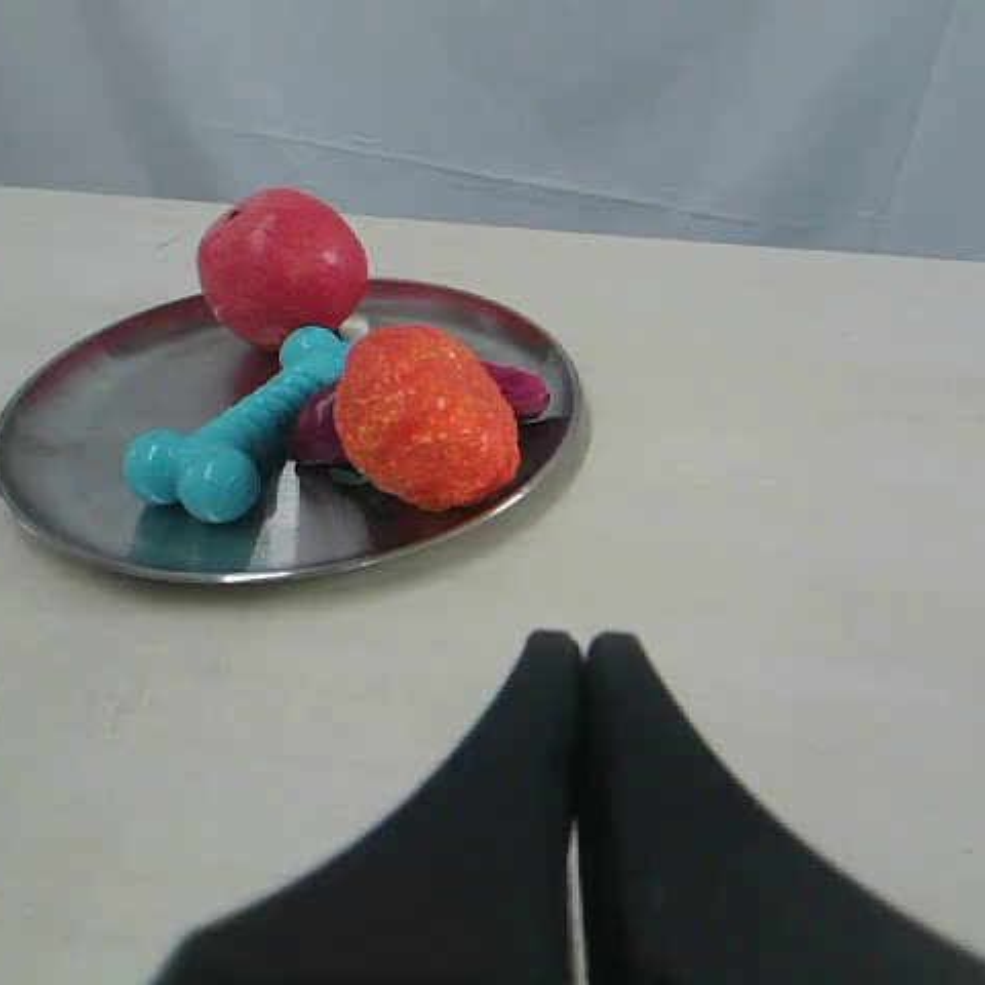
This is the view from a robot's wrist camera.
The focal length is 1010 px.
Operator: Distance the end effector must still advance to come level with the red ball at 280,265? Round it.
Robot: 41 centimetres
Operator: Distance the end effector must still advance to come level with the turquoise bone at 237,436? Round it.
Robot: 31 centimetres
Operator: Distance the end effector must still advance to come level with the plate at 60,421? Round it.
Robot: 35 centimetres
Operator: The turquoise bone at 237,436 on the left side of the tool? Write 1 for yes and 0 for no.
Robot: 1
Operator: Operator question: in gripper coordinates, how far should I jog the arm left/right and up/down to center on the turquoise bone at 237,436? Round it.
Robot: left 14 centimetres and down 7 centimetres
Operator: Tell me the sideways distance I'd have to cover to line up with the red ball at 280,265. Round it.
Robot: left 14 centimetres
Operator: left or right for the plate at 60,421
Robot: left
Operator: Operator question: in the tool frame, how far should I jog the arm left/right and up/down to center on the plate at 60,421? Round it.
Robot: left 23 centimetres and down 8 centimetres
